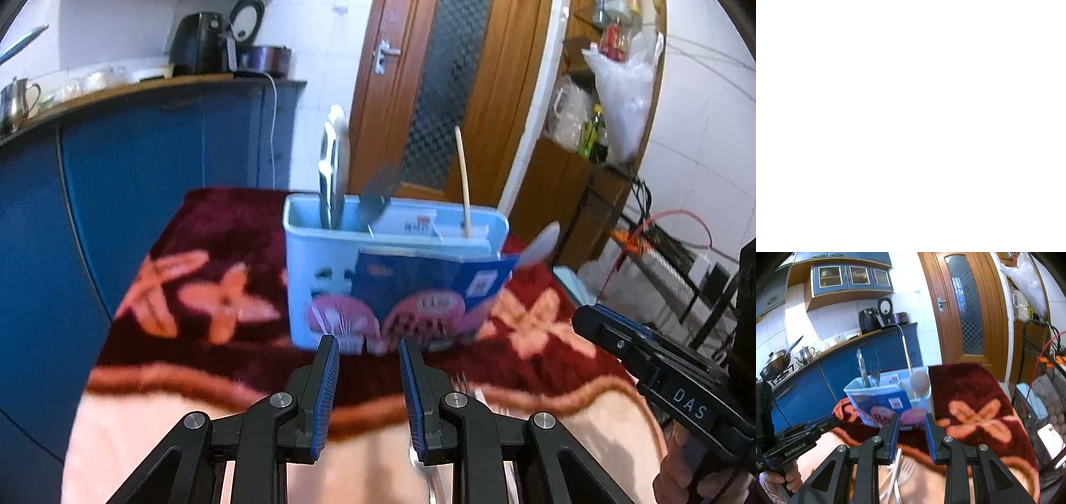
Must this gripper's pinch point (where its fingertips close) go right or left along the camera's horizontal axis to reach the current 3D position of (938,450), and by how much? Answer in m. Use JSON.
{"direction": "right", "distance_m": 0.017}

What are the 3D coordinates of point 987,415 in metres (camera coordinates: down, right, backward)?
(0.068, 0.183, -0.236)

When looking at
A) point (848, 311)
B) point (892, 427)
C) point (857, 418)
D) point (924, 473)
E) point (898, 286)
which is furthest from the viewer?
point (898, 286)

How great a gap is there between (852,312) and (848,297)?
244 mm

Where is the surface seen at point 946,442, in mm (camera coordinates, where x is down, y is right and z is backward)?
(40, 26, -77)

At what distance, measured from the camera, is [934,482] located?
0.137m

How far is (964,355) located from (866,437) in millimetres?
1388

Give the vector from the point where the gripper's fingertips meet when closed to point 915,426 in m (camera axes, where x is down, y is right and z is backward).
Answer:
(0.045, 0.008, -0.108)

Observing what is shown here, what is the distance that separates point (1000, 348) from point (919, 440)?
1380 mm

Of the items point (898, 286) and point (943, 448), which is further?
point (898, 286)

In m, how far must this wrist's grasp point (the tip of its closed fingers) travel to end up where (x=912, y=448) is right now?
0.109

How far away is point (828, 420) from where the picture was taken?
144mm

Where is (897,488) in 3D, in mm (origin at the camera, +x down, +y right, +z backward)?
(162, -22, -137)

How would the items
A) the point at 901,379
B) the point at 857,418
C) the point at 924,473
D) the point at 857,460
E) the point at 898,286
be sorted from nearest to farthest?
the point at 857,460 → the point at 924,473 → the point at 901,379 → the point at 857,418 → the point at 898,286

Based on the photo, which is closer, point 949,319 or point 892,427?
point 892,427

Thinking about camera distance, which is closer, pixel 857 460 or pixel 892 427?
pixel 857 460

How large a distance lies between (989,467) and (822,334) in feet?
4.568

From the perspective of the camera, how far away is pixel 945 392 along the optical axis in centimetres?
33.4

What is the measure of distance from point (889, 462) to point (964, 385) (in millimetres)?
326

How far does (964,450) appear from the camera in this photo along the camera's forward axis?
69 mm

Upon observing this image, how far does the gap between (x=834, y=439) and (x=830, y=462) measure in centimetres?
27.0

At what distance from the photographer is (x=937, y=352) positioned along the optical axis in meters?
1.484

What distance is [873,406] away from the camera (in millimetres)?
215

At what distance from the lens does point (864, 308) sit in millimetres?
1228

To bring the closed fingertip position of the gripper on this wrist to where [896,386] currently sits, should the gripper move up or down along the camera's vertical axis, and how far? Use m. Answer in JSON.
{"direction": "up", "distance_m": 0.036}

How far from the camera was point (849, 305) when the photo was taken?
1.043 meters

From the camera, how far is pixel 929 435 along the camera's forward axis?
93 millimetres
